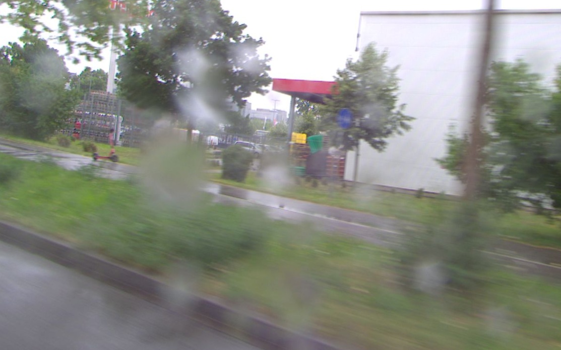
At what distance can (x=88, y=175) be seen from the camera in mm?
12480

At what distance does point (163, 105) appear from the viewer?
28504 millimetres

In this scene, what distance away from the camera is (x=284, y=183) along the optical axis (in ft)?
76.7

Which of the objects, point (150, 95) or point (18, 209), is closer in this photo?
point (18, 209)

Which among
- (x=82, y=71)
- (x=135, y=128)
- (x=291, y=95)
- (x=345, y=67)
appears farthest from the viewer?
(x=135, y=128)

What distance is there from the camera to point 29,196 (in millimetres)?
8607

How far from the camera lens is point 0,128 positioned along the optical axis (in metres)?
31.9

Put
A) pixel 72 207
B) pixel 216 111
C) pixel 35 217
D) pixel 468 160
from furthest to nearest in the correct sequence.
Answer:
pixel 216 111
pixel 72 207
pixel 35 217
pixel 468 160

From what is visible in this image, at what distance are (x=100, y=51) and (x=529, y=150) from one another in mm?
11501

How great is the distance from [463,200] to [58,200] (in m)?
6.71

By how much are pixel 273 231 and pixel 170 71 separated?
20.3 metres

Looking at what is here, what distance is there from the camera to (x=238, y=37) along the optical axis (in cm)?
2761

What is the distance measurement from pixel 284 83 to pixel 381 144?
1584cm

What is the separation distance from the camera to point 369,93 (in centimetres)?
2012

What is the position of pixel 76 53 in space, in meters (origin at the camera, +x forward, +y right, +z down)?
(14.39, -5.61, -3.26)

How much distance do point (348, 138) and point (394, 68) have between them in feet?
20.9

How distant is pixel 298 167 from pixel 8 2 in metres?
18.2

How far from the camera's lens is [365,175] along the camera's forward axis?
25.9 m

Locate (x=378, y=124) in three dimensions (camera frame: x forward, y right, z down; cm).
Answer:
(2043, 410, -204)

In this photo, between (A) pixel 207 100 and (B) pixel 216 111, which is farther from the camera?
(A) pixel 207 100

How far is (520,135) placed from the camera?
10.3 meters

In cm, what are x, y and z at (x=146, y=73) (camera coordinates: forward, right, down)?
(2893, -749, -555)

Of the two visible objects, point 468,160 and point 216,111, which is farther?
point 216,111
